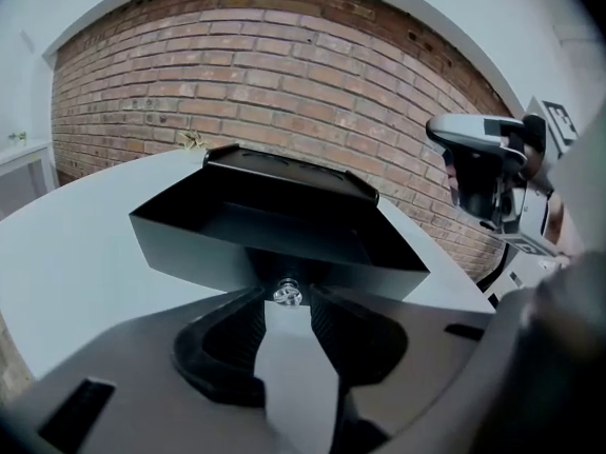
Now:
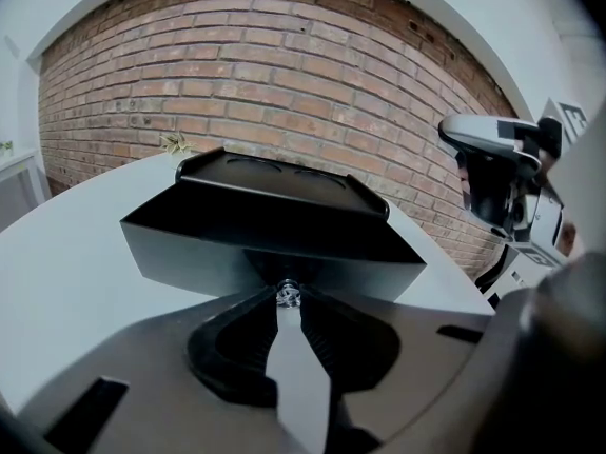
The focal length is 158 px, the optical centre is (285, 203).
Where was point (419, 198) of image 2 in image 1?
[418, 199]
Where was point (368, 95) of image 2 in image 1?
[368, 101]
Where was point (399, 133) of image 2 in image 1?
[398, 136]
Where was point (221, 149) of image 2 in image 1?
[235, 145]
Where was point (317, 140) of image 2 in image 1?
[321, 142]
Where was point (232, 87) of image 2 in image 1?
[244, 92]
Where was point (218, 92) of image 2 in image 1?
[231, 95]
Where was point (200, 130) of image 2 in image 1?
[213, 129]
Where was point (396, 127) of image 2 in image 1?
[395, 131]
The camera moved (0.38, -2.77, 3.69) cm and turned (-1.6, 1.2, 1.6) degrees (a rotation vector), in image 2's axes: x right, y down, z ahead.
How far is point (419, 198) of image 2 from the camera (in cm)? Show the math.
In image 1: (418, 199)
Lens distortion: too large to triangulate
Depth by eye ≈ 51.8 cm
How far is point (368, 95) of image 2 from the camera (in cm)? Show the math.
In image 1: (368, 101)
Lens distortion: too large to triangulate
Depth by eye ≈ 38.5 cm
